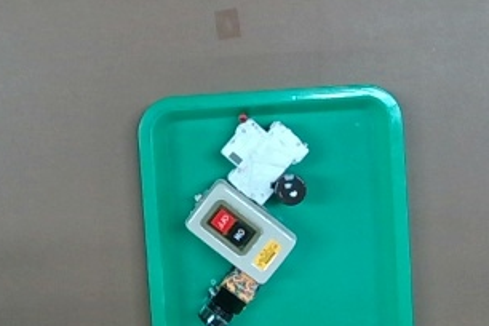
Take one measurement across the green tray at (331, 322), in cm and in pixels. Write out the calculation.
Actual size ≈ 26.2 cm
Edges: (148, 261), (408, 245)
Size in the image = √((408 − 148)² + (261 − 245)²) = 260 px
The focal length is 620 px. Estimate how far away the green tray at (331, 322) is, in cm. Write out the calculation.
Distance from the camera = focal length × actual size ÷ size in the image = 620 × 26.2 ÷ 260 = 62.5 cm
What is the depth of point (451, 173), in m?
0.648
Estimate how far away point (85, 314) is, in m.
0.649
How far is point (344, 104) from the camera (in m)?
0.630
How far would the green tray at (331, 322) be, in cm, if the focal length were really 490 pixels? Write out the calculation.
Distance from the camera = focal length × actual size ÷ size in the image = 490 × 26.2 ÷ 260 = 49.4 cm
